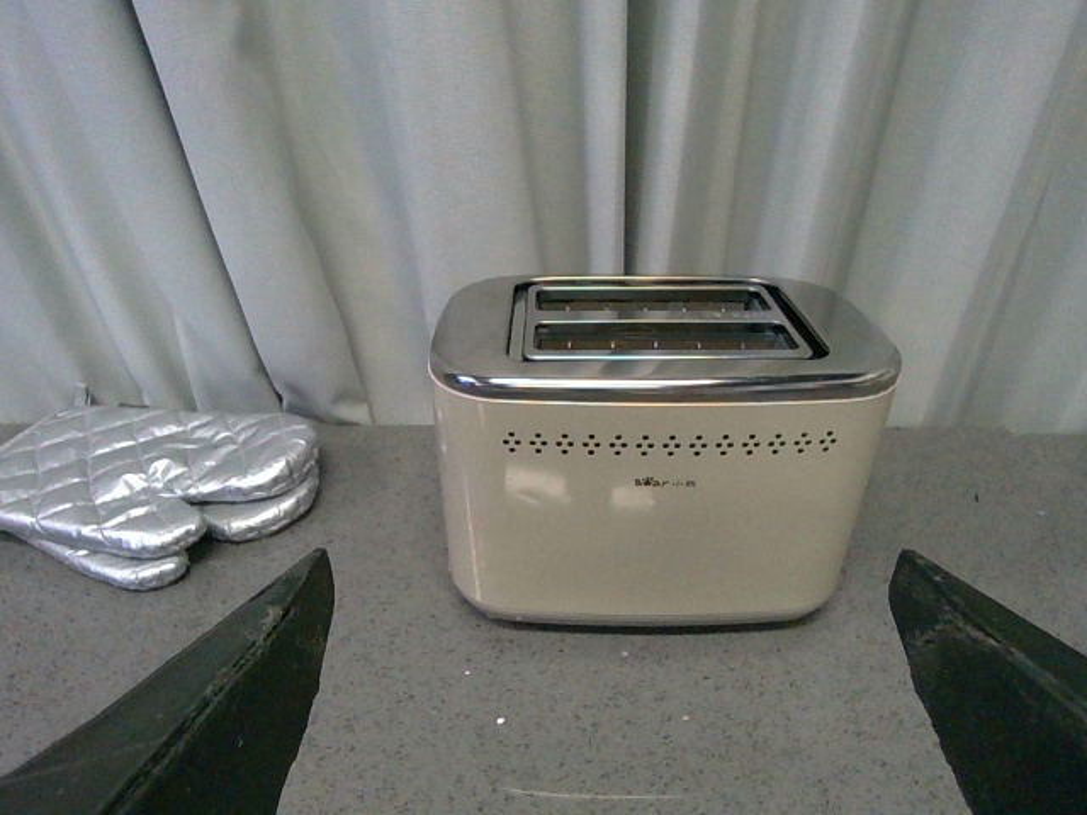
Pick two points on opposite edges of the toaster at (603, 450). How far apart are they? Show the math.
Real span ≈ 22.8 cm
Edge pixels: (440, 450), (875, 450)
Span in the image = 875 - 440 = 435 px
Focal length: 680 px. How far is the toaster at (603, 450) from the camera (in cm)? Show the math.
Depth = focal length × real span / span in the image = 680 × 22.8 / 435 = 35.6 cm
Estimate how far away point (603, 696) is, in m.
0.377
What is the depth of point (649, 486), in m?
0.349
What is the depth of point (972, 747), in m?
0.083
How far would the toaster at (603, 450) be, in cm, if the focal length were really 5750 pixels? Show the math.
Depth = focal length × real span / span in the image = 5750 × 22.8 / 435 = 301.4 cm
